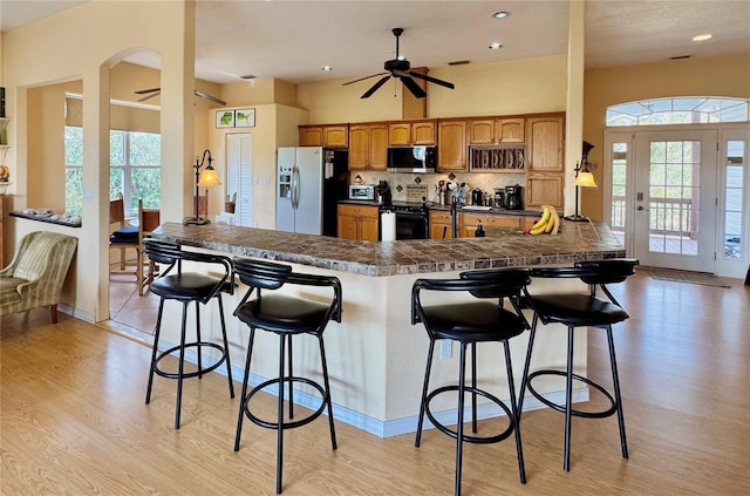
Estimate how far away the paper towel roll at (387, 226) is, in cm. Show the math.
Opposite edges: (388, 210), (388, 242)
True size ≈ 18.3 cm
Size in the image = 242 − 210 = 32 px
Focal length ≈ 500 px
Distance = focal length × true size ÷ size in the image = 500 × 18.3 ÷ 32 = 285.9 cm
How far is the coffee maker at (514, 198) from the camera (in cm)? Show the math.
Opposite edges: (514, 184), (514, 210)
True size ≈ 34.0 cm
Size in the image = 210 − 184 = 26 px
Distance = focal length × true size ÷ size in the image = 500 × 34.0 ÷ 26 = 653.8 cm
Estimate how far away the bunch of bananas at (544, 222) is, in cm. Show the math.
Opposite edges: (528, 230), (559, 230)
True size ≈ 21.8 cm
Size in the image = 559 − 528 = 31 px
Distance = focal length × true size ÷ size in the image = 500 × 21.8 ÷ 31 = 351.6 cm
